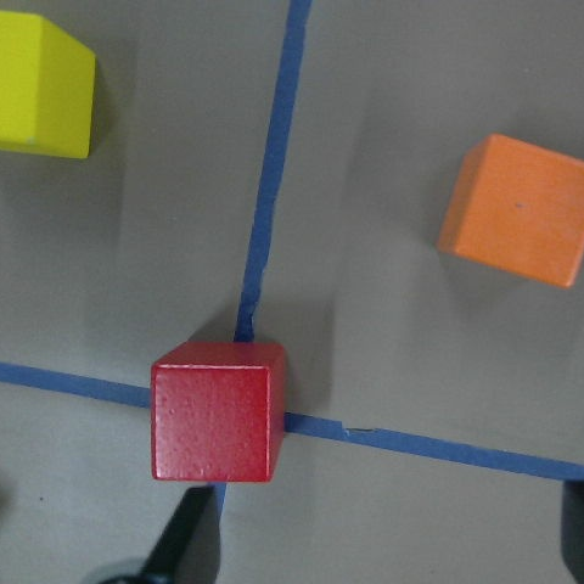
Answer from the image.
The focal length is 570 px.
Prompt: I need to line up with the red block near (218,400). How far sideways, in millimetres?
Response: Left by 63 mm

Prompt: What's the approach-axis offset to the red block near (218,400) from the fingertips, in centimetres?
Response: 6.8 cm

